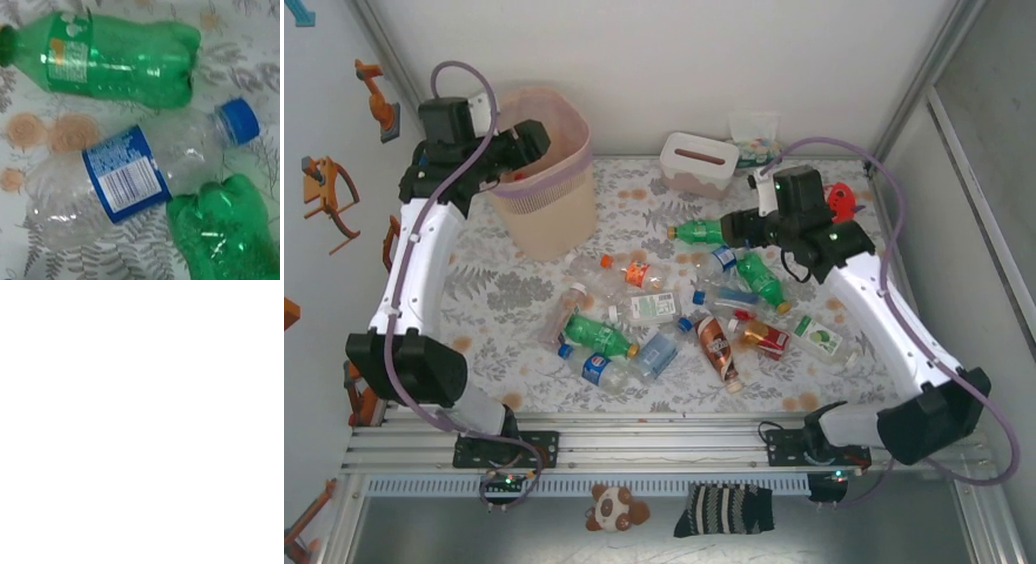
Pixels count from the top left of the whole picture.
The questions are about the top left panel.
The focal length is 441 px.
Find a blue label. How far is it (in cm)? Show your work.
Pixel: (138, 173)
Opposite edges: (109, 138), (141, 209)
Span in pixels = sqrt((141 - 109)^2 + (209 - 138)^2) = 78 px
Real span: about 4.9 cm
Distance = focal length * real span / span in pixels = 441 * 4.9 / 78 = 27.7 cm
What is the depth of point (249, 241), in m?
0.26
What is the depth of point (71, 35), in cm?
29.1
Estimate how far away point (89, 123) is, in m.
0.34
